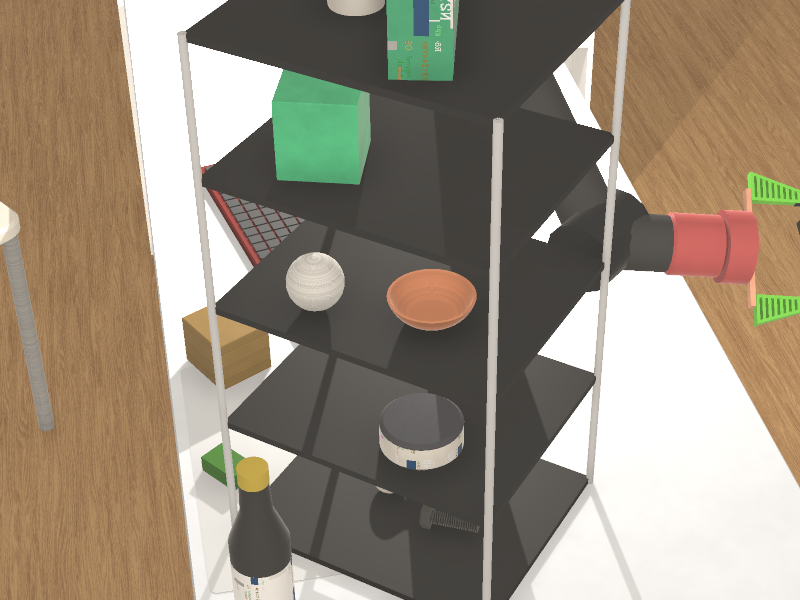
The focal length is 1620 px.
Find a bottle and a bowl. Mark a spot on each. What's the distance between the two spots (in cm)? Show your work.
Bottle: at (259, 539), depth ≈ 152.9 cm
Bowl: at (431, 298), depth ≈ 157.3 cm
Gap in the image plane ≈ 28.0 cm
Depth gap = 157.3 - 152.9 = 4.4 cm
Straight-line distance = sqrt(gap in the image plane^2 + depth gap^2) = sqrt(28.0^2 + 4.4^2) = 28.3 cm
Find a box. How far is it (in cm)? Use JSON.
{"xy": [319, 130], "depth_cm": 144.1}
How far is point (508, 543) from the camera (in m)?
1.726
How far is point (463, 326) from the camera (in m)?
1.544
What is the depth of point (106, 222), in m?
3.511
